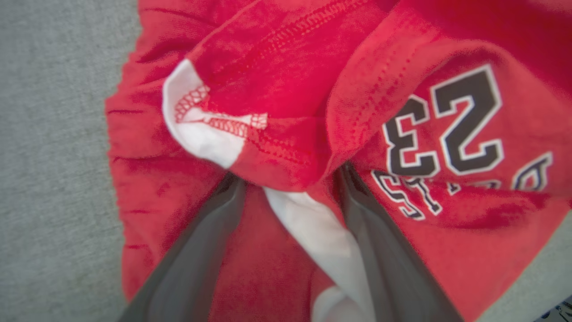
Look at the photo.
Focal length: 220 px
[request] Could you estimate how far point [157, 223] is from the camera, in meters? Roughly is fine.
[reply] 0.08 m.
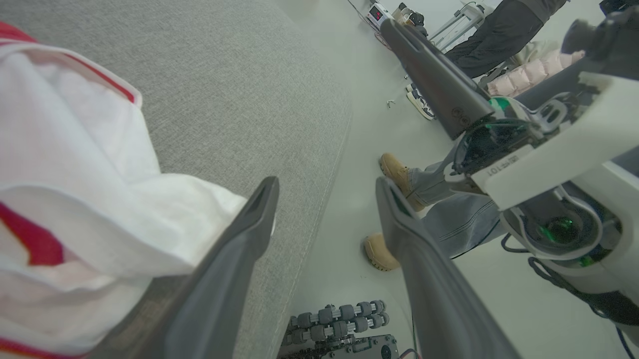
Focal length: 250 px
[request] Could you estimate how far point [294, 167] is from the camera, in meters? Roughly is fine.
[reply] 0.23 m.
